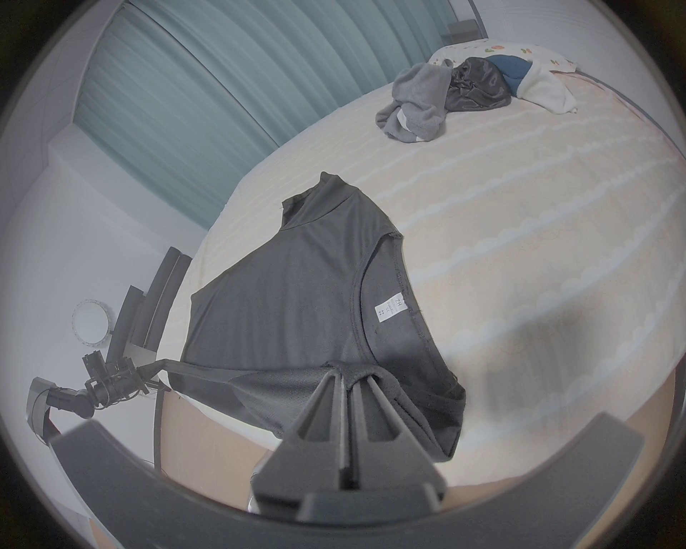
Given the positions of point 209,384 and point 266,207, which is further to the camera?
point 266,207

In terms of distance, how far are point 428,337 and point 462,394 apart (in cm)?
5.6

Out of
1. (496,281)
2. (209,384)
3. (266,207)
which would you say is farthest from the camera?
(266,207)

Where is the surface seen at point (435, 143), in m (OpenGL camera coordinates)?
(0.169, 0.238, -0.270)

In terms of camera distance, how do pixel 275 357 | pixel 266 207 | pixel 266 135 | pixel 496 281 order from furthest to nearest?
1. pixel 266 135
2. pixel 266 207
3. pixel 275 357
4. pixel 496 281

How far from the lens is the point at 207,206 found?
6.163 ft

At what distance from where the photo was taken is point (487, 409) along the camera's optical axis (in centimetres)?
9.9

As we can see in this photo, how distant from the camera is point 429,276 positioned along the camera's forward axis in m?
0.179

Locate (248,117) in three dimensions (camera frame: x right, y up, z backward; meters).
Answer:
(-0.754, 1.257, -1.099)

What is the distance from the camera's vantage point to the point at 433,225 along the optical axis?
20.3cm

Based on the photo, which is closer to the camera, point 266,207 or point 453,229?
point 453,229

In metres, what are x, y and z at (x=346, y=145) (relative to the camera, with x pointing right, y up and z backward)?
(0.012, 0.362, -0.454)

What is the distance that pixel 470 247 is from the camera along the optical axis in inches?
6.58

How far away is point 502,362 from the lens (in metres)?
0.110

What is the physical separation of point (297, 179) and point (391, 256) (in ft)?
1.446

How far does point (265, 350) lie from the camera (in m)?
0.243

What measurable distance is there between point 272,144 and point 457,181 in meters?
1.643

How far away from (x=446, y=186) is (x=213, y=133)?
1950 millimetres

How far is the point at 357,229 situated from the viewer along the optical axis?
0.851ft

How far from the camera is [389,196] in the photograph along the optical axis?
26.4 centimetres

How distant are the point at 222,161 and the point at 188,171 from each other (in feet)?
1.640

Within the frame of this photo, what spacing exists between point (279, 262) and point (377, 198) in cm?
20.3

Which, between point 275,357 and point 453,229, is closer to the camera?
point 453,229
